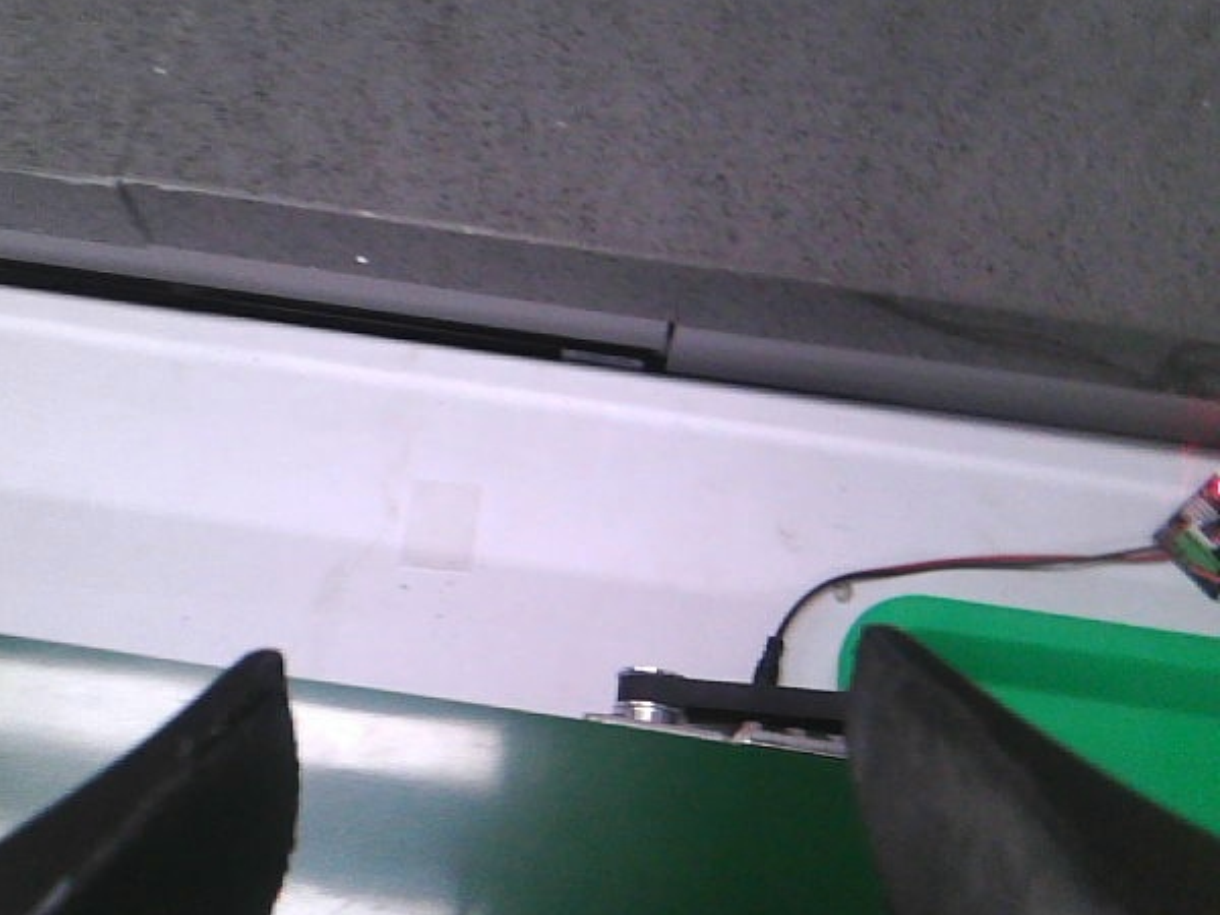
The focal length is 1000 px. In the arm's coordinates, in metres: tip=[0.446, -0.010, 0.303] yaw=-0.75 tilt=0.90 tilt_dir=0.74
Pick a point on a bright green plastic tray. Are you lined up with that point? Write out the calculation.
Bright green plastic tray: pixel (1127, 696)
Spot straight below the gripper: (521, 911)
Error right in the picture ≈ 0.237 m
Error up in the picture ≈ 0.080 m
Picture right, in the arm's axes = (cos(yaw), sin(yaw)) = (cos(-0.75), sin(-0.75)) = (0.732, -0.682)
Picture up, in the arm's axes = (-sin(yaw), cos(yaw)) = (0.682, 0.732)
Move = error right · picture right + error up · picture up = 0.237 · (0.732, -0.682) + 0.080 · (0.682, 0.732) = (0.228, -0.103) m
Goal = tip + move = (0.446, -0.010) + (0.228, -0.103) = (0.674, -0.113) m
Length of the move = √(0.228² + (-0.103)²) = 0.250 m
Lined up (within 0.02 m)? 0.250 ≥ 0.02, so no
